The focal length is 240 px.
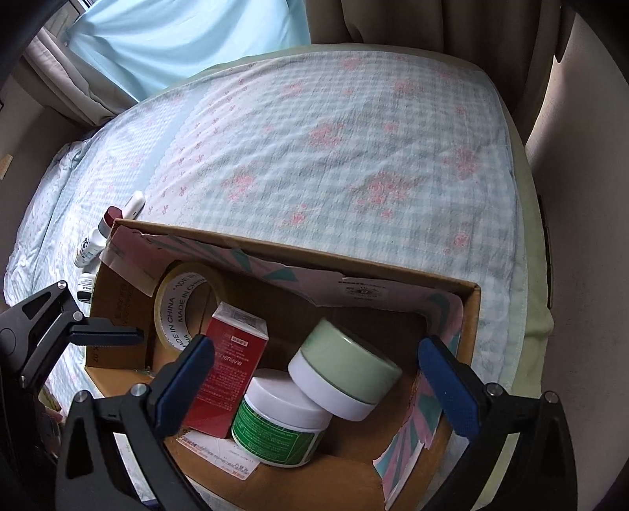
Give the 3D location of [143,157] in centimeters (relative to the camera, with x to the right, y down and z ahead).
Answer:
(-36.7, -23.9, 38.4)

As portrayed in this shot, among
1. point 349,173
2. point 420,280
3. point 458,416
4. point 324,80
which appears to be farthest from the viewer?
point 324,80

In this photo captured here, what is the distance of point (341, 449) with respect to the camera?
0.531 ft

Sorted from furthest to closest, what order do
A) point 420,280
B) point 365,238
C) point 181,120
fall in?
point 181,120 > point 365,238 > point 420,280

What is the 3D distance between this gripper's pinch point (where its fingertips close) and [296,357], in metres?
0.033

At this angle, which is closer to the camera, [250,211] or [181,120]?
[250,211]

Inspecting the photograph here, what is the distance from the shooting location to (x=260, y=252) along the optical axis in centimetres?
13.4

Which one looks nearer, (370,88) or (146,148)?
(370,88)

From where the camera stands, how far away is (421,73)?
26.3 centimetres

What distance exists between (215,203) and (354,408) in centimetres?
26.7

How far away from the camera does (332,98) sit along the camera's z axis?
284 mm

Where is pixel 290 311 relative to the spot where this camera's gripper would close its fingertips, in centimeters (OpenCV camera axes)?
(-2.2, 0.1, 8.1)

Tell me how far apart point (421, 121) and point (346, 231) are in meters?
0.181

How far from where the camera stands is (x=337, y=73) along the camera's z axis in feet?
0.991

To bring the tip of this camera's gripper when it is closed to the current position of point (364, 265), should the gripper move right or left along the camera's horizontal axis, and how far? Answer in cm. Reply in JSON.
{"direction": "right", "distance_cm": 2.3}

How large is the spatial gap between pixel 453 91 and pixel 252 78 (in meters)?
0.364

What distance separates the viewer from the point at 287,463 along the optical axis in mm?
127

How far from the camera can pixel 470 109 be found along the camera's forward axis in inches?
8.95

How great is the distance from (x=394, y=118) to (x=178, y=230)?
0.272m

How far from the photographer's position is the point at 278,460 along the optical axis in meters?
0.125

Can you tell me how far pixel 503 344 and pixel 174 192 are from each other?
1.457 feet

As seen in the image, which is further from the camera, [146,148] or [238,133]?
[146,148]

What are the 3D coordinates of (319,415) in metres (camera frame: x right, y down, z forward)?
(0.003, 0.095, 0.137)

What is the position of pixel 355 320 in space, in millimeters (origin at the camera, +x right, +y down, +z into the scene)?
(34, 42, 192)

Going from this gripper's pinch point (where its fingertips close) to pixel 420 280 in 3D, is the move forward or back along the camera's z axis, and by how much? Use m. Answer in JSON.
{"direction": "back", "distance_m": 0.024}

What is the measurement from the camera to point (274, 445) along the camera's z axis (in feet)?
0.414

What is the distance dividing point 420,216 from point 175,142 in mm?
437
